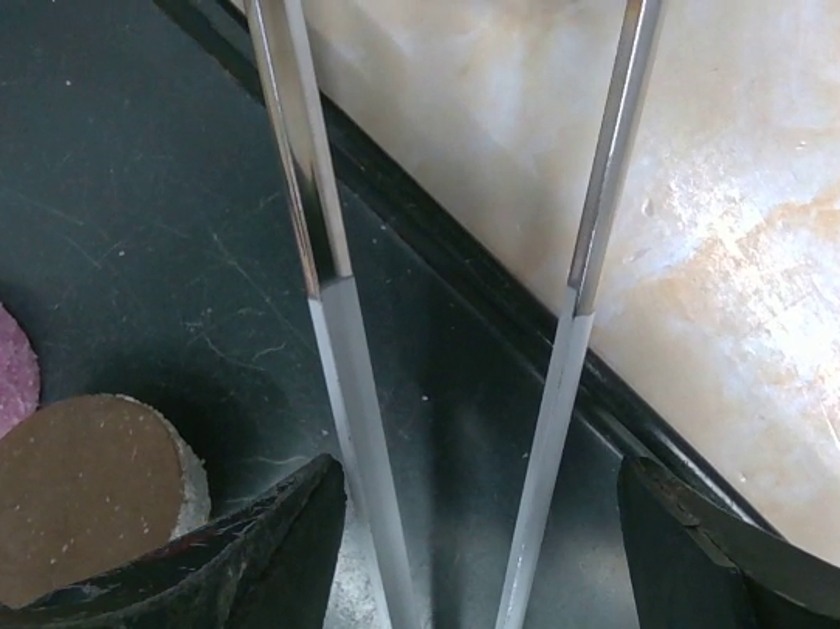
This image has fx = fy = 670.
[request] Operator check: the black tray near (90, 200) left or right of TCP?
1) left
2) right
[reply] 1
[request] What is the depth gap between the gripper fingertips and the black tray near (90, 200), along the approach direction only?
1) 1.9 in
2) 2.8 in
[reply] 2
